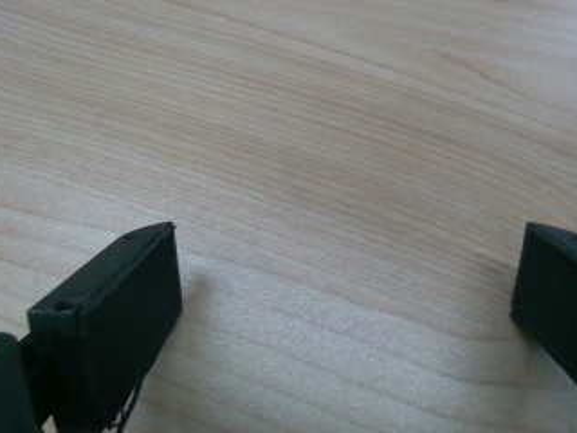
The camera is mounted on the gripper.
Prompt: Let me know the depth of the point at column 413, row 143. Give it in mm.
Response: 122 mm.

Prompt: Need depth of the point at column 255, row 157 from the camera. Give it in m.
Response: 0.12 m.

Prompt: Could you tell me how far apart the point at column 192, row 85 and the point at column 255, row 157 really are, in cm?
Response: 4 cm.

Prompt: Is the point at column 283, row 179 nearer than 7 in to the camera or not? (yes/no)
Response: Yes.

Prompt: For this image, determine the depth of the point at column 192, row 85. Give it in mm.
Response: 139 mm.

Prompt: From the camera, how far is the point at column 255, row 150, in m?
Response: 0.12 m.

